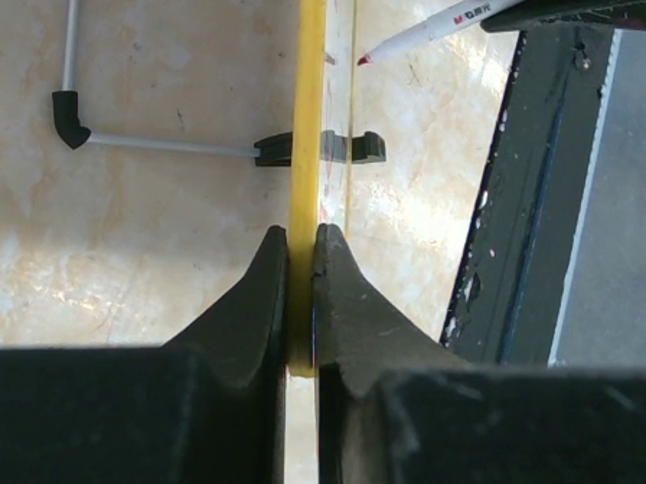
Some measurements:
In the gripper's forward direction, the gap from the tips to the white marker measures 12.5 cm.
Relative to my fingers, the white marker is on my right.
